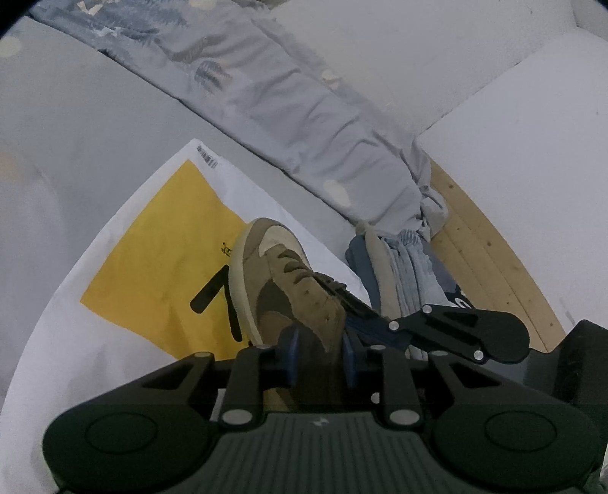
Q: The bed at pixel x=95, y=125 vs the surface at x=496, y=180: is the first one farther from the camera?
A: nope
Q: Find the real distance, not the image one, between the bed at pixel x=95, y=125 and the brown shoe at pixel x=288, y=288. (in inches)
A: 10.1 inches
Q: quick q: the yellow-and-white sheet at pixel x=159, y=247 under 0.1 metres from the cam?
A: nope
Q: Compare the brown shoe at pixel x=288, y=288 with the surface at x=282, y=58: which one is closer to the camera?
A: the brown shoe at pixel x=288, y=288
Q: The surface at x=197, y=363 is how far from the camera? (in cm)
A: 8.8 centimetres
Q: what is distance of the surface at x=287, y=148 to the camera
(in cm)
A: 66.5 centimetres
